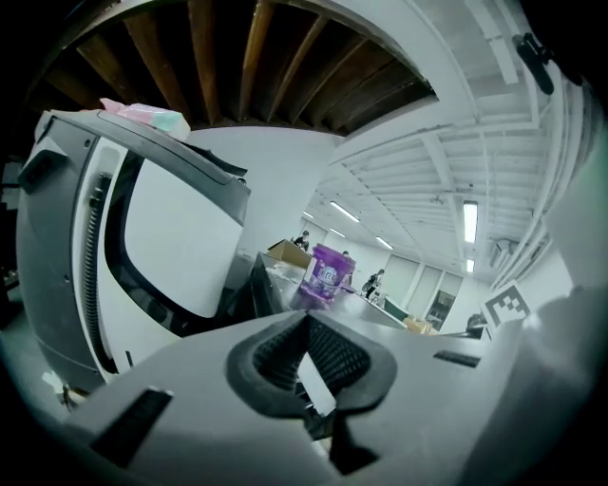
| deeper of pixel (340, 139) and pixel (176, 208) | pixel (340, 139) |
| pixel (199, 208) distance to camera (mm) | 231 |
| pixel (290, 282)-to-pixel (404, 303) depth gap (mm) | 4106 |
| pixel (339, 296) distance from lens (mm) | 582 |
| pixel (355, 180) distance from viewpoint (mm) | 2794 |
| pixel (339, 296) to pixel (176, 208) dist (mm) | 613 |
